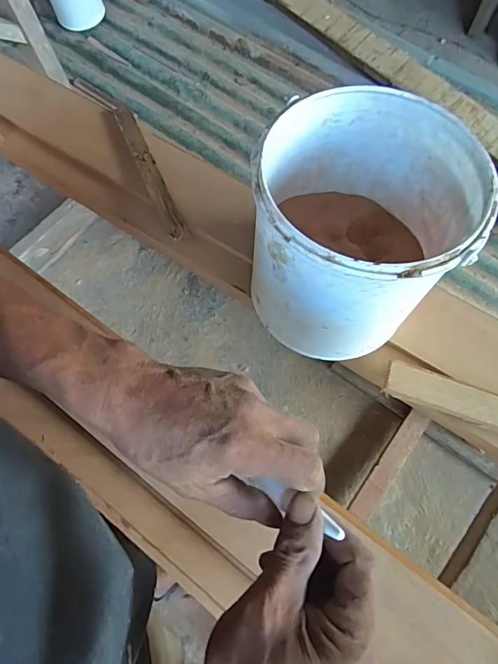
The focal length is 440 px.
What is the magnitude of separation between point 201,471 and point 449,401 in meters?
0.30

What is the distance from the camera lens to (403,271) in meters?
0.29

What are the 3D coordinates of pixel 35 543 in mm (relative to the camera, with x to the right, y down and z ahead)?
(-137, 136, 281)

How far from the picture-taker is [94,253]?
1.54 metres

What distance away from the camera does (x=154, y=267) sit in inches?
59.97

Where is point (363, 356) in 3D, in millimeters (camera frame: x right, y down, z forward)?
(123, 26, 472)

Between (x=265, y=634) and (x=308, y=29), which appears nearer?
(x=265, y=634)

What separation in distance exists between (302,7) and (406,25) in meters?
0.90

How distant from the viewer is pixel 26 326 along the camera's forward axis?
27.5cm

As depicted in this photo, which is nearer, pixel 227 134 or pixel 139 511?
pixel 139 511

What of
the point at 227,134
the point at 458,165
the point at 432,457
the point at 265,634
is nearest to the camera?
the point at 265,634

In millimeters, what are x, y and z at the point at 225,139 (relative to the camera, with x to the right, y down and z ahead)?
(-81, -660, 1469)

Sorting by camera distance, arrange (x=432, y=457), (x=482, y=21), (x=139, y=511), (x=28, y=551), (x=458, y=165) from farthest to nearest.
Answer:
(x=482, y=21) → (x=432, y=457) → (x=139, y=511) → (x=458, y=165) → (x=28, y=551)

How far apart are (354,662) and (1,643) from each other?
179 millimetres

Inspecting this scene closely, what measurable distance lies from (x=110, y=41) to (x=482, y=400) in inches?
70.58

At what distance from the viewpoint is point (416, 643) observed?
373mm

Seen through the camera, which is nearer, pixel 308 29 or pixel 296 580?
pixel 296 580

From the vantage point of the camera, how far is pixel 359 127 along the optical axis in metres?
0.39

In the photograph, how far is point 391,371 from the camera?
17.83 inches

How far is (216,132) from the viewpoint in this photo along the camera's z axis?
4.774 ft

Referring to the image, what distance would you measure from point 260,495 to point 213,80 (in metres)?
1.58

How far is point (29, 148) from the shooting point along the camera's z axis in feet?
1.91

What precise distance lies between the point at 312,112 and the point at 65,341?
0.905 feet
